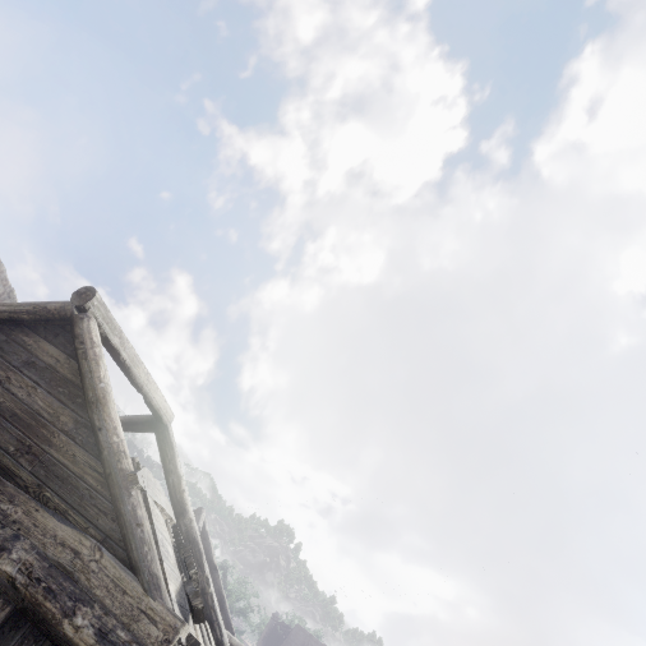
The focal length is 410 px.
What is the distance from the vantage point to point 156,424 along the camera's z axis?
10828 millimetres

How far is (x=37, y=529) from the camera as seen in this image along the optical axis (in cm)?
517

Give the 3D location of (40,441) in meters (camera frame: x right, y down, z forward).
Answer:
(-4.12, 1.69, 5.89)

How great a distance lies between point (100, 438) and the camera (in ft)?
19.3

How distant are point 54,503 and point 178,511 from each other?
465 centimetres

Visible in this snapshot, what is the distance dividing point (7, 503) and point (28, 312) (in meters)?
3.12

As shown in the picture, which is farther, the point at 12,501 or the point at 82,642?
the point at 12,501

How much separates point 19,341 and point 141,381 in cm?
280

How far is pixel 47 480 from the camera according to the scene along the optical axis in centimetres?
562

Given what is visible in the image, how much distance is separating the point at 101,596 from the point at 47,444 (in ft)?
7.32

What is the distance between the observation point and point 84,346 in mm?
6605

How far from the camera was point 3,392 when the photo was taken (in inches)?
246

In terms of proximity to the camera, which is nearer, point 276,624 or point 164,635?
point 164,635

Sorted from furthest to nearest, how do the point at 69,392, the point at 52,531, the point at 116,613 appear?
the point at 69,392 → the point at 52,531 → the point at 116,613

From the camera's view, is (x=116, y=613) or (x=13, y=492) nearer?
(x=116, y=613)

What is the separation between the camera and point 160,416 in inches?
414

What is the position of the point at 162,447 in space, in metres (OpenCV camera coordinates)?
(-4.13, 3.12, 10.49)

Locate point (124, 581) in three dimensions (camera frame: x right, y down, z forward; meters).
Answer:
(-2.40, 3.07, 5.02)

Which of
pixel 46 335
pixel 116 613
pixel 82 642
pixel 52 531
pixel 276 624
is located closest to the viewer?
pixel 82 642

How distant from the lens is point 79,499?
553cm

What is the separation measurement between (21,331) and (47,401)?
1563 millimetres

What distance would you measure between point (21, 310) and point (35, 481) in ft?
9.79

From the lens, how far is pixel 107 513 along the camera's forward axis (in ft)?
17.9
